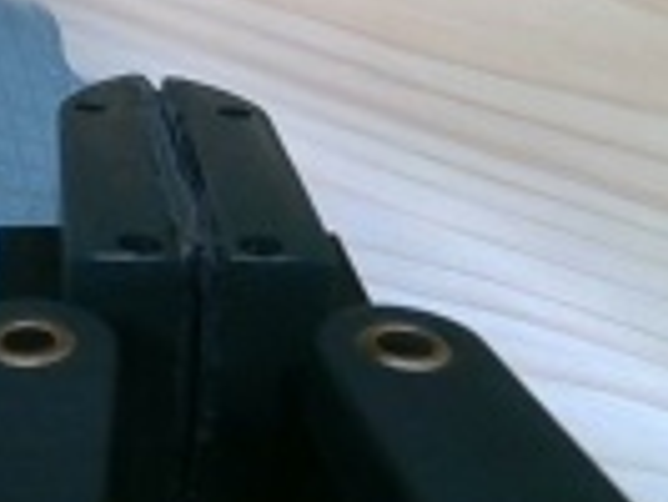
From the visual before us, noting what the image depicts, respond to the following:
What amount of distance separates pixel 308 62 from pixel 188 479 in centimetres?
8.9

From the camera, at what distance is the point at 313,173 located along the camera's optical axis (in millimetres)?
153

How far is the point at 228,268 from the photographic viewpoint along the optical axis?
0.080 meters

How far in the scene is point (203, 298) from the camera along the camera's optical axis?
0.081m

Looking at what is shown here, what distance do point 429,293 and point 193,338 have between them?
7.1 cm

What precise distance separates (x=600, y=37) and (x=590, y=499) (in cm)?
11.4

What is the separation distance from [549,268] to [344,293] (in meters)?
0.071

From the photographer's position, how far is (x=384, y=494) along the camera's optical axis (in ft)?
0.216

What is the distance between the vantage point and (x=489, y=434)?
70mm

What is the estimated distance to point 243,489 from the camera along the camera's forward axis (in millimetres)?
84

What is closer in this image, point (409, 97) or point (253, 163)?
point (253, 163)

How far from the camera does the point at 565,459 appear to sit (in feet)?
0.224

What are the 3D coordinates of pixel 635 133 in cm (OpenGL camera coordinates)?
(4.0, 1.7, -16.2)

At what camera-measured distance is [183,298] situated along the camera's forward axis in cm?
8.0

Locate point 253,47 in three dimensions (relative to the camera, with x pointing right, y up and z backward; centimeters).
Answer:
(-1.2, 3.0, -16.0)

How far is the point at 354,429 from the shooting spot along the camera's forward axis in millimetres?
70

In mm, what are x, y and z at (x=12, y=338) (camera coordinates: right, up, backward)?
(-21, -6, -72)
